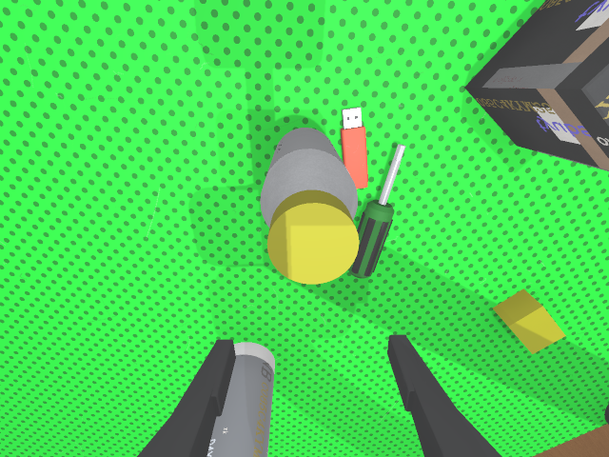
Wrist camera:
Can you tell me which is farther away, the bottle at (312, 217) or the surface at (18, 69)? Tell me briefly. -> It's the surface at (18, 69).
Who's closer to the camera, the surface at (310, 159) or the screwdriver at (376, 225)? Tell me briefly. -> The surface at (310, 159) is nearer.
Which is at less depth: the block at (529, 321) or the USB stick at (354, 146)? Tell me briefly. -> The USB stick, by the look of it.
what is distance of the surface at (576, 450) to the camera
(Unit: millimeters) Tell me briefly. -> The depth is 1422 mm.
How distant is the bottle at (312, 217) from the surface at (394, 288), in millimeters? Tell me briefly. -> Somewhere around 194 mm.
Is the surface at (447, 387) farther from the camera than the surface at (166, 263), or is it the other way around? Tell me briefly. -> I'd go with the surface at (447, 387).
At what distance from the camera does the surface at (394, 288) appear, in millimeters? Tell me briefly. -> I'd say 267 mm.
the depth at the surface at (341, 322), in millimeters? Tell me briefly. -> Close to 281 mm.
